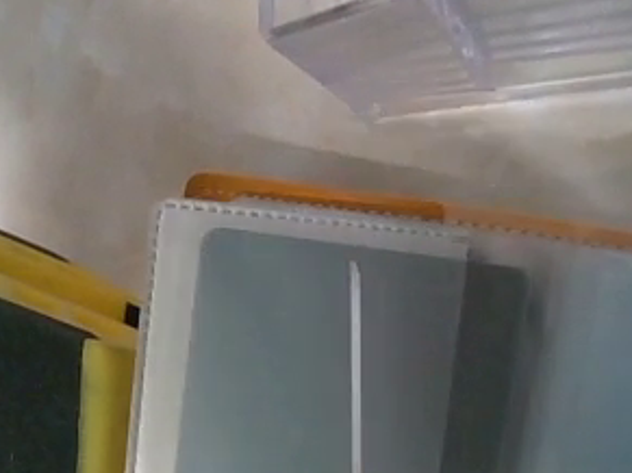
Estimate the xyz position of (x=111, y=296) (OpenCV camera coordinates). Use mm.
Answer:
(-44, 13, 189)

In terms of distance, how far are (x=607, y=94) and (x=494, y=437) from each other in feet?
0.20

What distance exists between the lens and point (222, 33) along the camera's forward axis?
0.662 feet

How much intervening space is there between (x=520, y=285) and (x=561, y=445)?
0.03 metres

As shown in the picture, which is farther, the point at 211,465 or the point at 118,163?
the point at 118,163

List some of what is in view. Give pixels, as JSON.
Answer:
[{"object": "teal credit card", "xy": [357, 432]}]

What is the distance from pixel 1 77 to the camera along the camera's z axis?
261 mm

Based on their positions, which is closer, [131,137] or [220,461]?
[220,461]

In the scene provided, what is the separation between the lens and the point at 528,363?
0.14 m

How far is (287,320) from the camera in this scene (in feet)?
0.43

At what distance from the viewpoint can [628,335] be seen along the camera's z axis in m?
0.13

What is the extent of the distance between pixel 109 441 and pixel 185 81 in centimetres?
9.8

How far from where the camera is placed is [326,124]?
181 mm

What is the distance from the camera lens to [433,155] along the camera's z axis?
0.16m

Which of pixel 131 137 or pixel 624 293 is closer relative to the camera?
pixel 624 293

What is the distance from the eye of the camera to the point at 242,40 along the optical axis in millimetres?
198

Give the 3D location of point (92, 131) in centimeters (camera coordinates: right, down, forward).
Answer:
(-5.9, -2.7, 23.2)

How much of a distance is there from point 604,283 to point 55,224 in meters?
0.16
